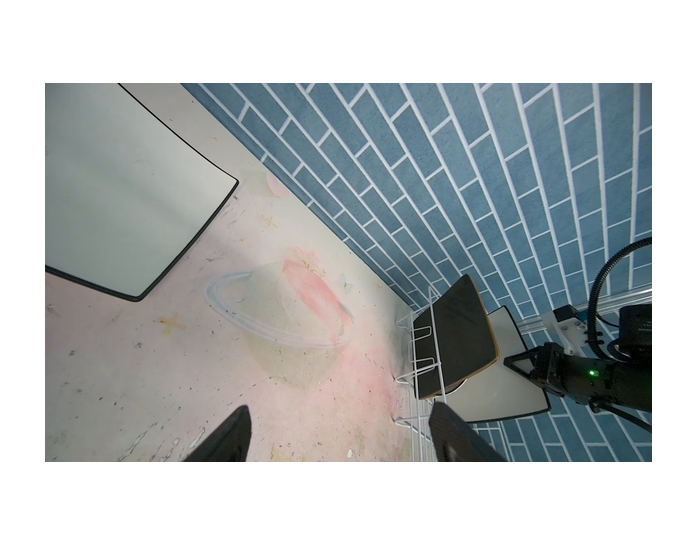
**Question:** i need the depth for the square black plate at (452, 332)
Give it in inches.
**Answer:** About 16.7 in.

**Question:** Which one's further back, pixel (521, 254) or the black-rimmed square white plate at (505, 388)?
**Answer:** Pixel (521, 254) is the farther one.

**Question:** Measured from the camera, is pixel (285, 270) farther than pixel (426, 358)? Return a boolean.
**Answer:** false

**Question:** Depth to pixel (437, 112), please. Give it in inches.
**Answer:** It's 14.0 in away.

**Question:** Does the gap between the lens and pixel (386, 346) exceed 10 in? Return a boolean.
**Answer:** true

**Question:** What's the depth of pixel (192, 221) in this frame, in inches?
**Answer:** Around 10.7 in.

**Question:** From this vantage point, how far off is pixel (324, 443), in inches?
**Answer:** The depth is 11.6 in.

